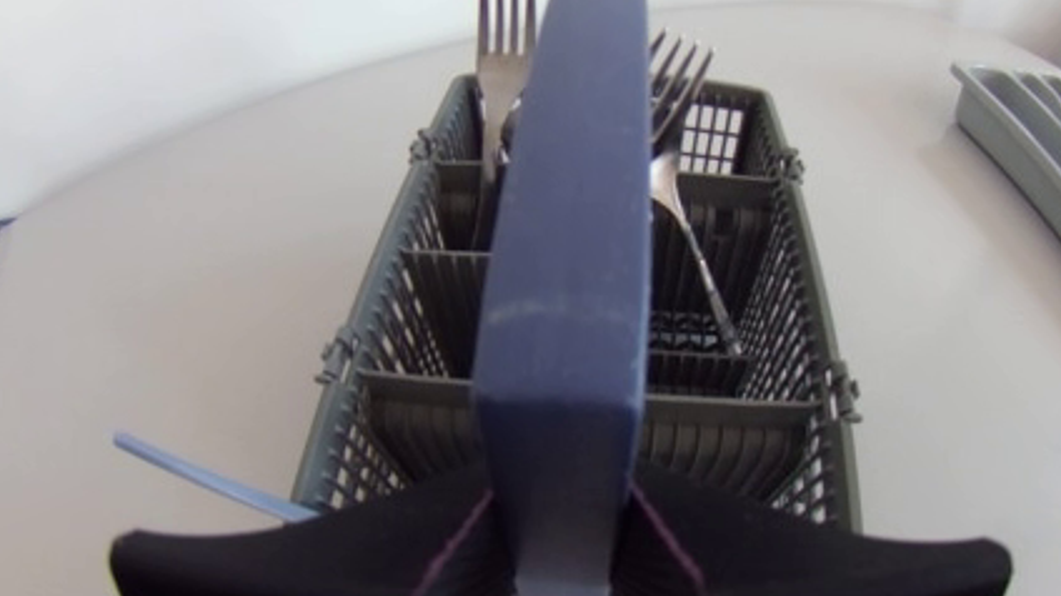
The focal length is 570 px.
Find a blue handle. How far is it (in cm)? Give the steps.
Position in the image: (571, 259)
Opposite edges: (488, 267), (648, 274)
Apparent span = sqrt((648 - 488)**2 + (274 - 267)**2) = 160 px
Actual span ~ 1.7 cm
Depth = focal length * actual span / apparent span = 570 * 1.7 / 160 = 6.1 cm
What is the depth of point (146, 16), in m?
0.367
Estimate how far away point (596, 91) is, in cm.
8.2
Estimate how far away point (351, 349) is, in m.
0.166
